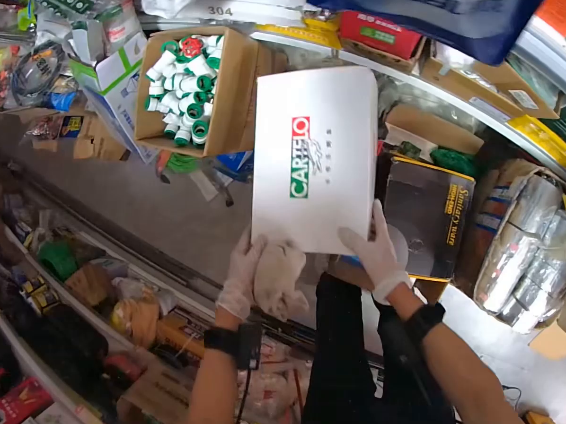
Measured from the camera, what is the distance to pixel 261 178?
511 mm

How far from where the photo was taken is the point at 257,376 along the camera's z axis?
96.2 cm

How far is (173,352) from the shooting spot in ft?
3.293

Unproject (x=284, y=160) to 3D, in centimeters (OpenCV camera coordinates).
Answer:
(0.3, -9.0, 49.9)

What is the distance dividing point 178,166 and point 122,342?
0.729m

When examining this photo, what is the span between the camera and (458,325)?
1090 mm

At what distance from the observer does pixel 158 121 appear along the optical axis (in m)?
0.773

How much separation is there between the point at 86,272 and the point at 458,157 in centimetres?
145.0

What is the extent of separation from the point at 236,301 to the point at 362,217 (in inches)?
9.32

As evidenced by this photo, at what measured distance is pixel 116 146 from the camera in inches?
42.80

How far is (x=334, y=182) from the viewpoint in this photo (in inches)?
18.46

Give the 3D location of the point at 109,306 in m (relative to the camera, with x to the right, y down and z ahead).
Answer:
(-0.704, 0.360, 0.975)

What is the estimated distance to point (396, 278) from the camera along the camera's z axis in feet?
1.359

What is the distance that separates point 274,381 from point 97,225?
1.172m

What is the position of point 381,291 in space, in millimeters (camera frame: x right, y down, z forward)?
(147, 117, 407)

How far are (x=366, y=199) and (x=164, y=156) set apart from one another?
3.065 ft

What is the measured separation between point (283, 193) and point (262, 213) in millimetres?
51

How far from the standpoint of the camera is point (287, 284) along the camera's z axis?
43.9 centimetres
